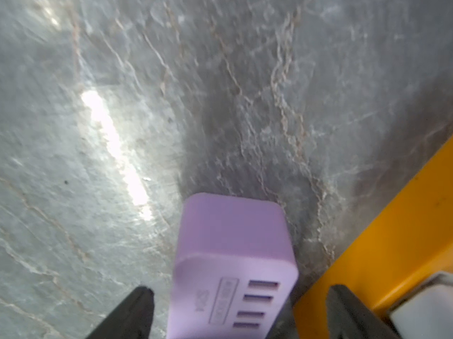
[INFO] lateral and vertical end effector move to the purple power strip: Right: 0.1 cm, up: 1.5 cm
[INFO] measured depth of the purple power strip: 8.9 cm
